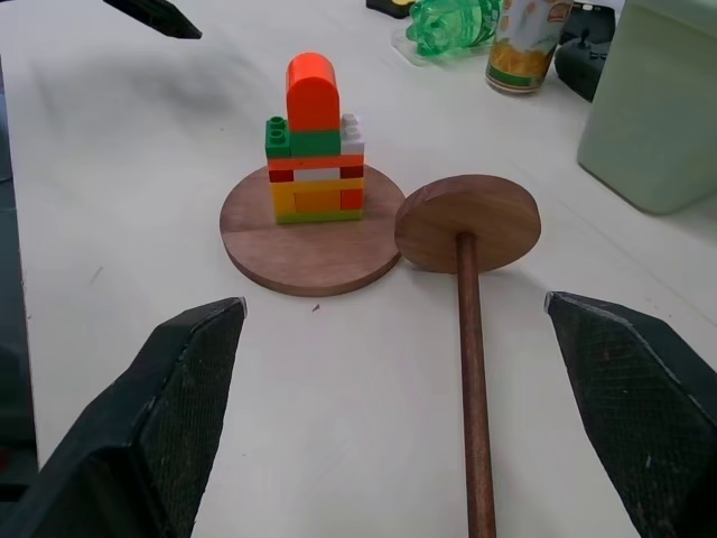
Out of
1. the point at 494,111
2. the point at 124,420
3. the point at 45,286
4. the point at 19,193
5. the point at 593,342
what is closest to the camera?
the point at 124,420

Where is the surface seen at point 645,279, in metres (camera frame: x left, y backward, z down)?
(-0.209, -0.312, 0.008)

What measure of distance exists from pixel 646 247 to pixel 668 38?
5.65 inches

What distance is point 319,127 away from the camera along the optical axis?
262 mm

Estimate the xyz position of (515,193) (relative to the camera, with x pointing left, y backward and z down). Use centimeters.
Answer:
(-9.2, -24.8, -4.2)

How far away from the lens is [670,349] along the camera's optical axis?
0.225 ft

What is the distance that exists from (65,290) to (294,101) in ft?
0.644

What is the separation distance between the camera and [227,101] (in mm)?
448

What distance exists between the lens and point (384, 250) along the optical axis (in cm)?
30.6

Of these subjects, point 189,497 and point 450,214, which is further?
point 450,214

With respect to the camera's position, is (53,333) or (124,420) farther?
(53,333)

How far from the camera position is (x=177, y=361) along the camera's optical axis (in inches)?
2.66

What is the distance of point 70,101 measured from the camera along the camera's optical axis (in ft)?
1.444

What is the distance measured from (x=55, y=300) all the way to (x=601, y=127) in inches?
16.95

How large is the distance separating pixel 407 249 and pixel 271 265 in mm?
91

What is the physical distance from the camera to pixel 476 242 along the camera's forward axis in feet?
0.893

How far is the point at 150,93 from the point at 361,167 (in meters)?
0.296

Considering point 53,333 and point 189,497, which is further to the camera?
point 53,333

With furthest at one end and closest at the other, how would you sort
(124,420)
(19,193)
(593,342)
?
(19,193), (593,342), (124,420)

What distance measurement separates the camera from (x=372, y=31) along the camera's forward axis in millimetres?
575

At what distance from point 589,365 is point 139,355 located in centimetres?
8.1

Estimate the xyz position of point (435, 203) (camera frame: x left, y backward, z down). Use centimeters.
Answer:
(-4.6, -24.9, -3.7)

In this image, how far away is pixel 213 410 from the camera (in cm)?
8.0
